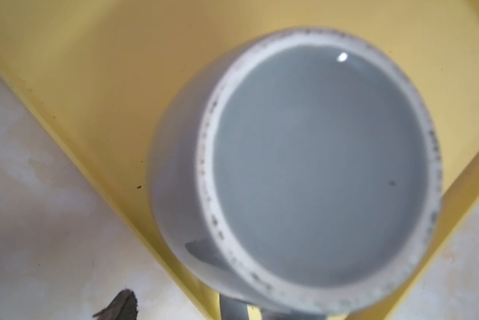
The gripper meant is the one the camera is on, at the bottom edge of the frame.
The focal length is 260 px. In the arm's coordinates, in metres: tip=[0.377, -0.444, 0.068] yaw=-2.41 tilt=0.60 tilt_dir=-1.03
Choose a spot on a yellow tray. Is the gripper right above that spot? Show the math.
Yellow tray: pixel (94, 23)
Where the gripper would land: (190, 267)
Offset right in the picture ≈ -0.056 m
Offset up in the picture ≈ 0.129 m
Picture right, in the arm's axes = (cos(yaw), sin(yaw)) = (cos(-2.41), sin(-2.41)) = (-0.744, -0.668)
Picture up, in the arm's axes = (-sin(yaw), cos(yaw)) = (0.668, -0.744)
Move = offset right · picture right + offset up · picture up = -0.056 · (-0.744, -0.668) + 0.129 · (0.668, -0.744) = (0.128, -0.059) m
Goal = tip + move = (0.377, -0.444) + (0.128, -0.059) = (0.505, -0.503) m
Length of the move = √(0.128² + (-0.059)²) = 0.141 m
Lined up (within 0.02 m)? 0.141 ≥ 0.02, so no
